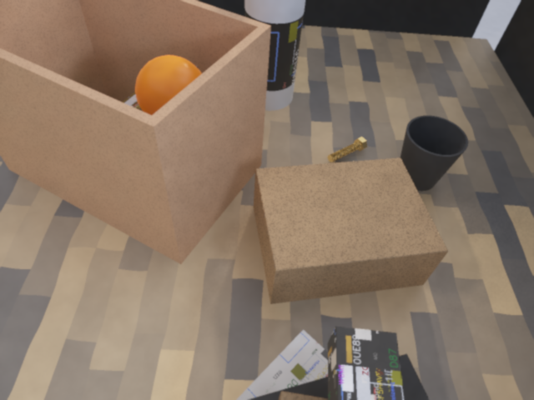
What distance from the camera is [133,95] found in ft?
1.68

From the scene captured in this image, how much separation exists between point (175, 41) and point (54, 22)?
0.551 ft

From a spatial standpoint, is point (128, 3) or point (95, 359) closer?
point (95, 359)

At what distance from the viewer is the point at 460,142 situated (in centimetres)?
57.2

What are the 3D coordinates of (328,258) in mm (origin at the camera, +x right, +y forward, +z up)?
(64, 432, -62)

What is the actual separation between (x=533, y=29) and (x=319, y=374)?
0.80m

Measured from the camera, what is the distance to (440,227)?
1.859 ft

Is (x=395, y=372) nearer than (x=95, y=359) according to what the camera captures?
Yes

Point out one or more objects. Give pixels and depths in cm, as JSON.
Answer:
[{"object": "box", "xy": [343, 229], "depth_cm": 45.7}, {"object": "cup", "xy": [434, 141], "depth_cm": 60.8}]

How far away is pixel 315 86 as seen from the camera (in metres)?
0.76

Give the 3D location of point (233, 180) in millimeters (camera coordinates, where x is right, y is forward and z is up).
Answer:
(-45, 545, 26)

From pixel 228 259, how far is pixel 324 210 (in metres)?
0.14

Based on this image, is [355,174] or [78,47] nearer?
[355,174]

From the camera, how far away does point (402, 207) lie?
482 millimetres

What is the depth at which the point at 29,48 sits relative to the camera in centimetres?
52.7

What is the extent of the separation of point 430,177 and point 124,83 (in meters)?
0.47

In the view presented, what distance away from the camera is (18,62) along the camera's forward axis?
1.253 feet

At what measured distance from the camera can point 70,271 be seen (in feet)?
1.61
